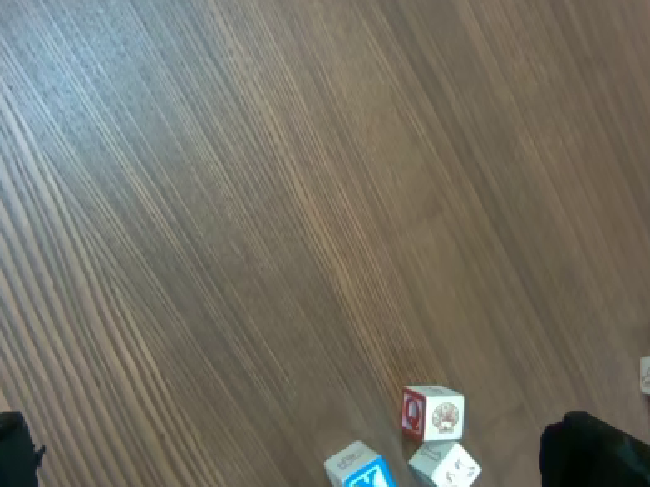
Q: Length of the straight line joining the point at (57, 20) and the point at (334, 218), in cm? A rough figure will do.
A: about 20 centimeters
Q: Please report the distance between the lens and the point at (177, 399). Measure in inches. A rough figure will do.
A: about 12 inches
